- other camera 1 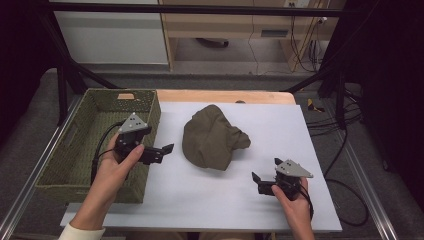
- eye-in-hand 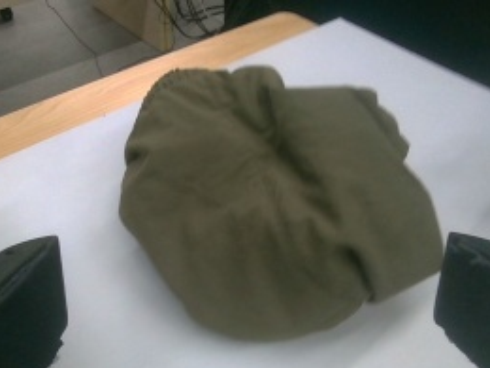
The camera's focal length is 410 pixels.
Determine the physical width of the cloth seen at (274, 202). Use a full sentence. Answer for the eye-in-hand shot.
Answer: The real-world width of the cloth seen at (274, 202) is close to 19.7 cm.
